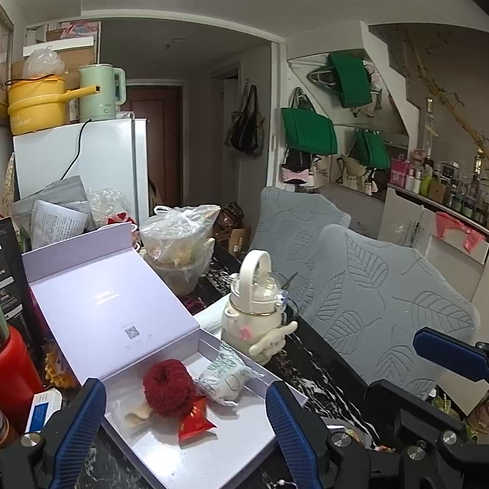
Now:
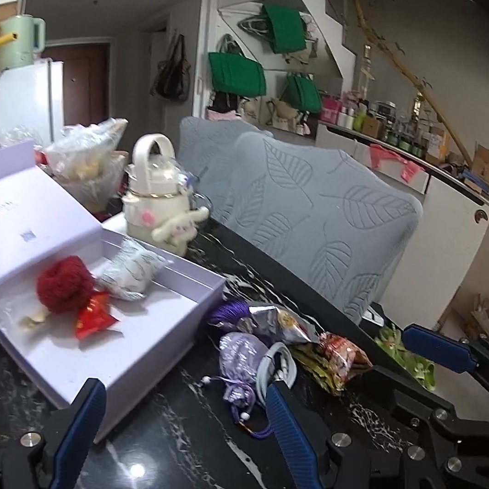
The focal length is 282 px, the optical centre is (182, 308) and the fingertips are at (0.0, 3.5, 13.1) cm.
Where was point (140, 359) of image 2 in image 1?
[237, 471]
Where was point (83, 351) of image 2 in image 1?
[182, 448]
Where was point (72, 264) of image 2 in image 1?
[179, 375]
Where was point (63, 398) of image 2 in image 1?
[165, 488]
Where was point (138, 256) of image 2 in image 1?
[236, 371]
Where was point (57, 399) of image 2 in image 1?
[160, 488]
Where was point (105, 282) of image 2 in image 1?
[204, 388]
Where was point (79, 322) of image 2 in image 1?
[182, 426]
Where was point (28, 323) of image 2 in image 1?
[133, 419]
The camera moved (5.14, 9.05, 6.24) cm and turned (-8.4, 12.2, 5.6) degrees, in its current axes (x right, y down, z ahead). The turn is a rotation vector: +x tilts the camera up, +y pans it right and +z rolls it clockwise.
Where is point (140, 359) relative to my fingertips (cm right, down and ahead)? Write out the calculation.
In image 1: (237, 471)
Lens distortion: too large to triangulate
Depth ≈ 23.3 cm
Right of the camera ≈ -3.6 cm
Down from the camera ≈ 4.3 cm
From the fingertips = (right, down, depth) - fingertips = (-3.6, 4.3, 23.3) - (0.0, 3.5, 13.1) = (-3.6, 0.8, 10.2) cm
Between the fingers? no
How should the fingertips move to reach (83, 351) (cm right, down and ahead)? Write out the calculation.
In image 1: (182, 448)
Lens distortion: too large to triangulate
Depth ≈ 30.0 cm
Right of the camera ≈ -11.1 cm
Down from the camera ≈ 4.8 cm
From the fingertips = (right, down, depth) - fingertips = (-11.1, 4.8, 30.0) - (0.0, 3.5, 13.1) = (-11.1, 1.3, 16.9) cm
Between the fingers? no
